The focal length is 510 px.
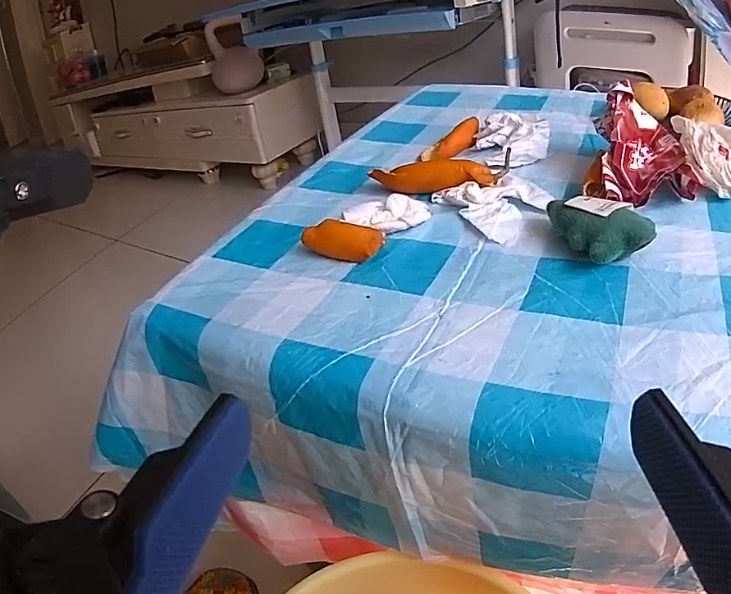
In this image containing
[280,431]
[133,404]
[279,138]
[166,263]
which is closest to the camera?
[280,431]

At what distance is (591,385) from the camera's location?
0.19m

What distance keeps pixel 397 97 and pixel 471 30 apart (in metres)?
0.28

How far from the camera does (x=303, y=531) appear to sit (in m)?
0.37

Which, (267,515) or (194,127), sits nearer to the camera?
(267,515)

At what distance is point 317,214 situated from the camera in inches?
14.84

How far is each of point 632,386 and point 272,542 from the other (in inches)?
12.73

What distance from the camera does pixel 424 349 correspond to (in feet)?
0.78

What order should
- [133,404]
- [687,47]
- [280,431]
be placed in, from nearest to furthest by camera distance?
[280,431] → [133,404] → [687,47]

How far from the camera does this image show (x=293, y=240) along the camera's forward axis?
34.8cm

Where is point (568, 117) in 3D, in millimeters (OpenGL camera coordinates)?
(207, 185, -467)

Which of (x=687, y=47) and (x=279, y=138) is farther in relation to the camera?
(x=279, y=138)

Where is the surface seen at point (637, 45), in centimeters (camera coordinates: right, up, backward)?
(54.6, 51.7, -83.2)

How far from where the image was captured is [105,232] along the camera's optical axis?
1541 mm

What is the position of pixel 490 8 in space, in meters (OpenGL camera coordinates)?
(0.260, 0.640, -0.964)

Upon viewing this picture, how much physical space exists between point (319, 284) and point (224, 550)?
1.595ft

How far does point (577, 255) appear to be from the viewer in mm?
277

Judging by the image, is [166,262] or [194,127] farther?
[194,127]

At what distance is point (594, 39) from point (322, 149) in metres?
0.87

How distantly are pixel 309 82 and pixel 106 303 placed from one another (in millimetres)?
883

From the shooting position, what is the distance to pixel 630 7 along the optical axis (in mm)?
967

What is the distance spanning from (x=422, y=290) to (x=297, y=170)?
1.38 metres

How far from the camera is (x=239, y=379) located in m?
0.27
